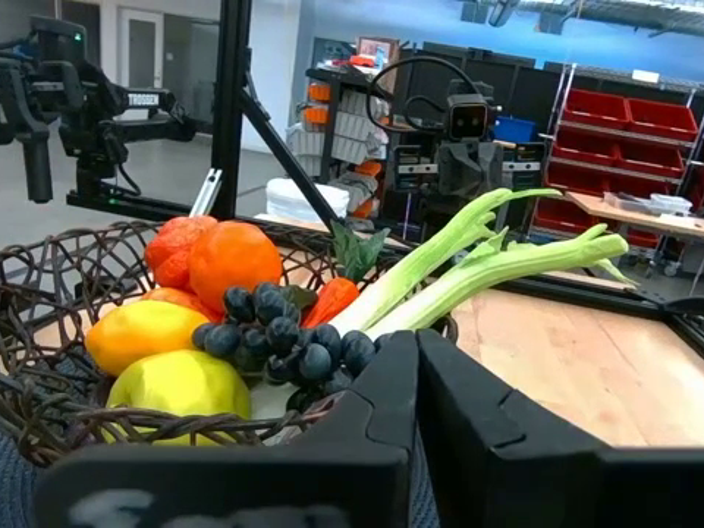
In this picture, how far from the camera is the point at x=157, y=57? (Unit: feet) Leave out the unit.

15.7

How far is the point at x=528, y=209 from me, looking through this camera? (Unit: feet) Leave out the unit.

11.9

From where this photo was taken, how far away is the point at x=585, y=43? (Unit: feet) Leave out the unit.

13.4

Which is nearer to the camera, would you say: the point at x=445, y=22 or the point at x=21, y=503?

point at x=21, y=503

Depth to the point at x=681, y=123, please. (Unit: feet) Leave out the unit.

11.3

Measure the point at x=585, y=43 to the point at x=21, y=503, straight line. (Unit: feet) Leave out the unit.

16.0

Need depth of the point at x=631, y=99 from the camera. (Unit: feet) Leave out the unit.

11.5

